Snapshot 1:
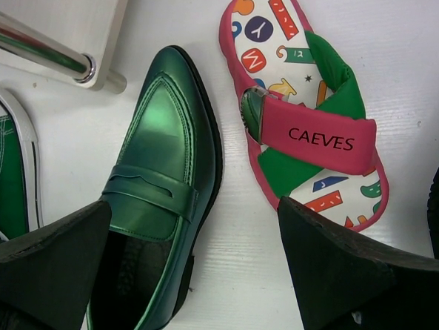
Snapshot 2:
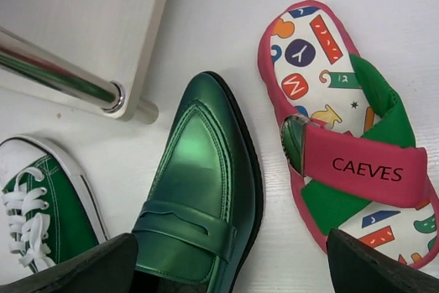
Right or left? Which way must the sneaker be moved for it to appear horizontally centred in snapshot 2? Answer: right
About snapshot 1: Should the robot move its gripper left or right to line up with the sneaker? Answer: left
